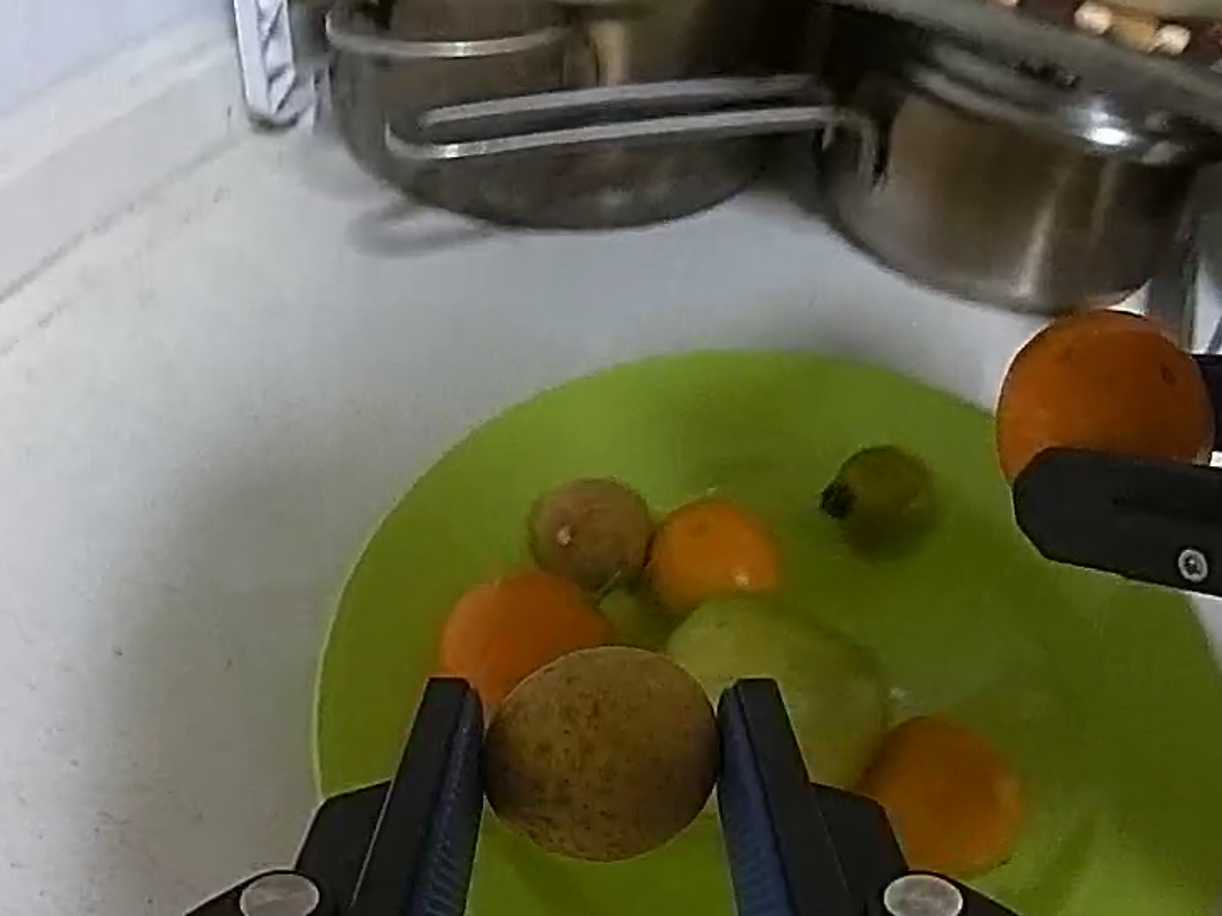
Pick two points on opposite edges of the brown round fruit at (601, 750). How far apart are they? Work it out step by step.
Actual size ≈ 2.4 cm
Opposite edges: (601, 647), (601, 861)
Size in pixels = 861 - 647 = 214 px
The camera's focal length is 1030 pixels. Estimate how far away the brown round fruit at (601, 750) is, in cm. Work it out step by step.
Distance = focal length · actual size / size in pixels = 1030 · 2.4 / 214 = 11.6 cm
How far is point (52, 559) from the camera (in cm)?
26.4
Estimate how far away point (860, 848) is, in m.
0.09
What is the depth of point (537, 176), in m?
0.36
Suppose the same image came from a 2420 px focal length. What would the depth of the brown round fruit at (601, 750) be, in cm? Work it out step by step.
Distance = focal length · actual size / size in pixels = 2420 · 2.4 / 214 = 27.1 cm
